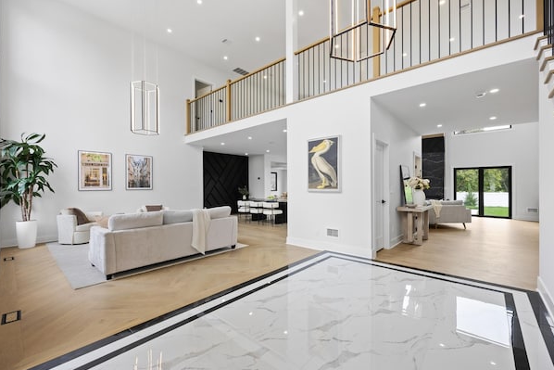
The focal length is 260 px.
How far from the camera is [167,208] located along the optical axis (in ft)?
23.9

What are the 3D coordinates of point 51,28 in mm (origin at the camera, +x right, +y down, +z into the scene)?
(-5030, -3494, 5910)

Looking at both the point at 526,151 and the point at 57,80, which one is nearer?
the point at 57,80

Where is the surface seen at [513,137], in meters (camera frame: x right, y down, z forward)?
(8.16, -1.63, 9.06)

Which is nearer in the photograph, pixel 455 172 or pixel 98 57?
pixel 98 57

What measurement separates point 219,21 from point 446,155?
31.2ft

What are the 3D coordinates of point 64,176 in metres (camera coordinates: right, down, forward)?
(-4.82, -0.19, 6.04)

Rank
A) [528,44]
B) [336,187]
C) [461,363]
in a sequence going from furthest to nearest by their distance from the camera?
1. [336,187]
2. [528,44]
3. [461,363]

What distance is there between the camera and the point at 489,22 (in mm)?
6469

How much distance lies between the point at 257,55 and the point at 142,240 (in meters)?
6.94

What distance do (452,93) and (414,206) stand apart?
7.55ft

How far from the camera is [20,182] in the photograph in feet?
16.4

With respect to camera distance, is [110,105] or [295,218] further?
[110,105]

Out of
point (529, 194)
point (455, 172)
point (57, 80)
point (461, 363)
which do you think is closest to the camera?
point (461, 363)

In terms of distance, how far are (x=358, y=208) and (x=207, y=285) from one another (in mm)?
2639

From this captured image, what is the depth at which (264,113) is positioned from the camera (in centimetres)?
583

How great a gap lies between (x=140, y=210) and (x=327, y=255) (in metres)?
4.74

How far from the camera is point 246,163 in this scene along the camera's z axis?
1192 cm

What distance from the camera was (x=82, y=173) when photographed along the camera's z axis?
631 centimetres

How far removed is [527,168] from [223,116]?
10.3 meters

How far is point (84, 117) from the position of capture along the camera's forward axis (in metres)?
6.36

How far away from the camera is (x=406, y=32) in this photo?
7.23 metres

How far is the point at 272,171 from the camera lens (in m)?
13.4
